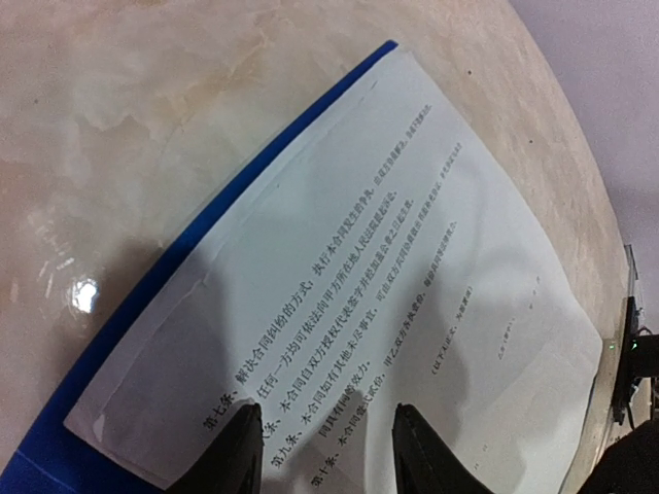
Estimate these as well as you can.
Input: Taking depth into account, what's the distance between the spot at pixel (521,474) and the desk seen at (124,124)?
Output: Around 280 mm.
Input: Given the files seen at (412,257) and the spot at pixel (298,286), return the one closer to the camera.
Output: The spot at pixel (298,286).
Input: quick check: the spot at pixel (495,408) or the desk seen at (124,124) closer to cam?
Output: The desk seen at (124,124).
